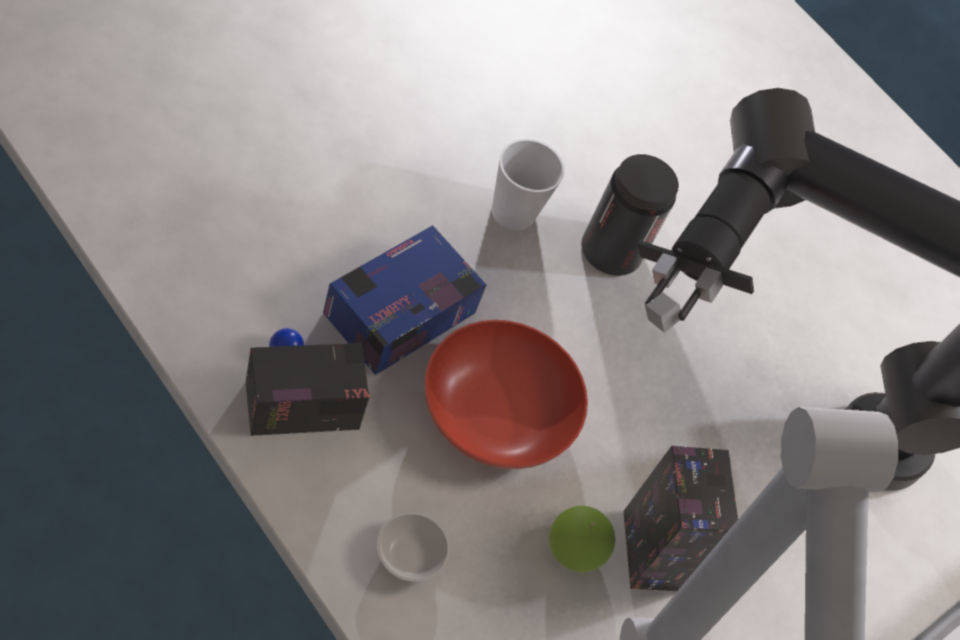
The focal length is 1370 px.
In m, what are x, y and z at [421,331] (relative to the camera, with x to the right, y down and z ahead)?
(-0.067, 0.013, 1.564)

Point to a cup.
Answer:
(529,173)

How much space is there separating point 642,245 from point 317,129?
1.639 ft

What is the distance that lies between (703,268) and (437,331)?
0.337 meters

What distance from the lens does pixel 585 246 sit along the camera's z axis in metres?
1.715

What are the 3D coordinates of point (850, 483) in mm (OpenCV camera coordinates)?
(266, 117, 983)

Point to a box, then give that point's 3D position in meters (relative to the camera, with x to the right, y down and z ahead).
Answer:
(678,516), at (0.199, 0.197, 1.373)

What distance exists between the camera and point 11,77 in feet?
5.526

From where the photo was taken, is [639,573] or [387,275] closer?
[639,573]

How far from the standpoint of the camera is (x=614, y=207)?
1.626m

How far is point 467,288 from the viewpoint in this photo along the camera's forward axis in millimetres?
1585

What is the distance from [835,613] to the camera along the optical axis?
1015 mm

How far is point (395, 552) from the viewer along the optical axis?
1459 millimetres

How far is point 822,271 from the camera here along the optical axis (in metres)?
1.802

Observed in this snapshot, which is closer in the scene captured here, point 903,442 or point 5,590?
point 903,442

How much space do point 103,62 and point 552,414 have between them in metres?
0.721

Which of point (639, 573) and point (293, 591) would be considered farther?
point (293, 591)

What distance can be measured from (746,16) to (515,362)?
745 millimetres

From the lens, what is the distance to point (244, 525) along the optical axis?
7.926 ft
